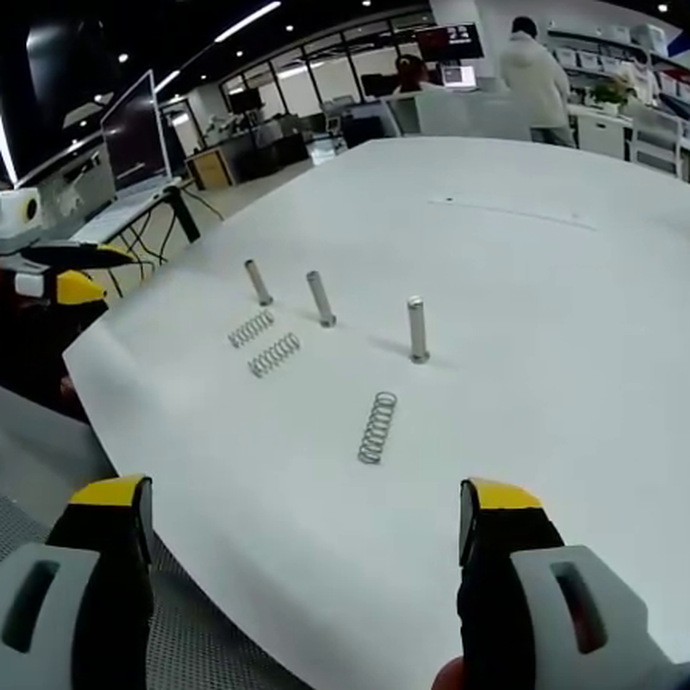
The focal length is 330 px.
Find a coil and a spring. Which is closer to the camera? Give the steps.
Coil: pixel (250, 331), depth ≈ 36.1 cm
Spring: pixel (385, 403), depth ≈ 23.9 cm
Depths: 23.9 < 36.1
Answer: spring
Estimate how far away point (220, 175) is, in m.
4.673
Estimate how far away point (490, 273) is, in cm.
30.8
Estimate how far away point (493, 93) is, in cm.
84.1
